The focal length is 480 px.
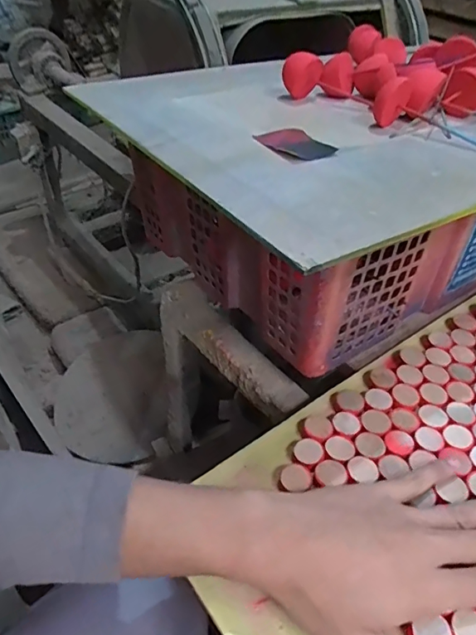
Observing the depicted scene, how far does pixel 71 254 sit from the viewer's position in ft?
4.796

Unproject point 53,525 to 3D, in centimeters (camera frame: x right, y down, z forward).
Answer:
(-10.3, 11.6, 26.7)

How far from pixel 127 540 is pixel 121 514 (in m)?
0.014

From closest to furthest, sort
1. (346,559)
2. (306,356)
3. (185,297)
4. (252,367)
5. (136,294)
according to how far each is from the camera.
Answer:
(346,559), (306,356), (252,367), (185,297), (136,294)

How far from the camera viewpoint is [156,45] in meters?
0.753

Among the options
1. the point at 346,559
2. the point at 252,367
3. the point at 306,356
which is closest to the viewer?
the point at 346,559

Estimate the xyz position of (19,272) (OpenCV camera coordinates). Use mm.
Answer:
(-661, -137, 1444)

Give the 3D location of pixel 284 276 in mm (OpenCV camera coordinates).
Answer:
(37, -32, 376)

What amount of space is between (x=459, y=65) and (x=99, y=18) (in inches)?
88.44

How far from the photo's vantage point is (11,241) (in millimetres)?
1530

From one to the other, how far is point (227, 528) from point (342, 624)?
0.246ft

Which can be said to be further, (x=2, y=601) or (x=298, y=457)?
(x=2, y=601)

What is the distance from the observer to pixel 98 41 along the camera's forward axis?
2290 mm

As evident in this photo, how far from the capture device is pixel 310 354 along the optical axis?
1.285 ft

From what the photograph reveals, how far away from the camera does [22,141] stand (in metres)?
1.241

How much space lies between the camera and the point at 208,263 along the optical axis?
18.77 inches

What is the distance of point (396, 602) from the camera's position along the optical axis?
24.6cm

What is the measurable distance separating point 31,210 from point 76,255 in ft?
1.282

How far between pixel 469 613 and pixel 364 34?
591 mm

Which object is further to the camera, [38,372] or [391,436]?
[38,372]

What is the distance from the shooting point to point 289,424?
1.229ft

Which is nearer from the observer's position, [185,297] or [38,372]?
[185,297]

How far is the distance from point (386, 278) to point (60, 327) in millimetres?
1054
